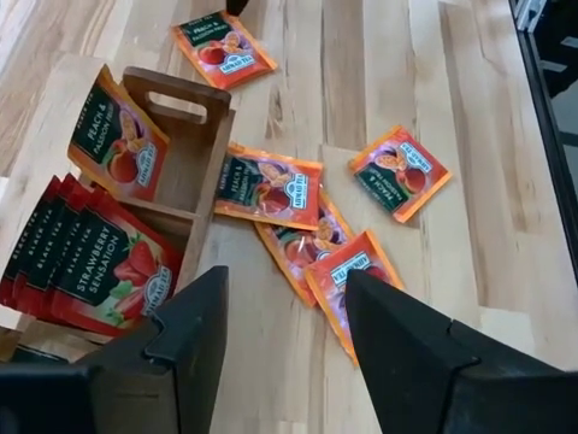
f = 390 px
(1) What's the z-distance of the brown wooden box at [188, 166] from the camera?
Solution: 28.5 cm
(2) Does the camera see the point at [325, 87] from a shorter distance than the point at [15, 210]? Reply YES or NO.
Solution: NO
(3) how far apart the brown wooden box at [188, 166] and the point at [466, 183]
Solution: 23.9 cm
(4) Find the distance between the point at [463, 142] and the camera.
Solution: 37.0 cm
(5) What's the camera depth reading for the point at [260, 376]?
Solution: 24.8 cm
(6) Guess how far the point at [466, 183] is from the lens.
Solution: 35.3 cm
